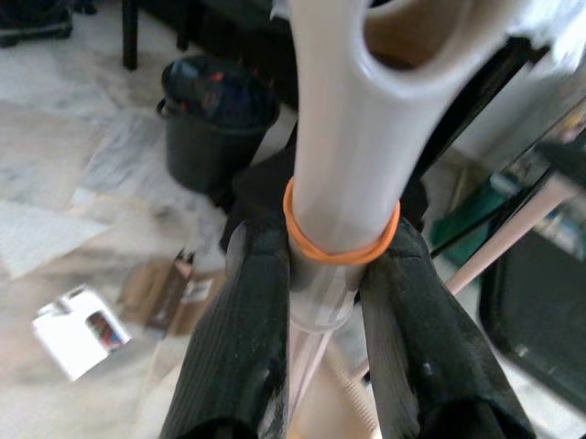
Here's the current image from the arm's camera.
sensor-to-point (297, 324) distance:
11.1 centimetres.
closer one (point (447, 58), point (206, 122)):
Point (447, 58).
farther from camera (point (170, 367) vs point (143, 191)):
Point (143, 191).
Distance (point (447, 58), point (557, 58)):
84.9 centimetres.
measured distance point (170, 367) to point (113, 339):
12.8 centimetres.
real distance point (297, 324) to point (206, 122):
79.4 centimetres.
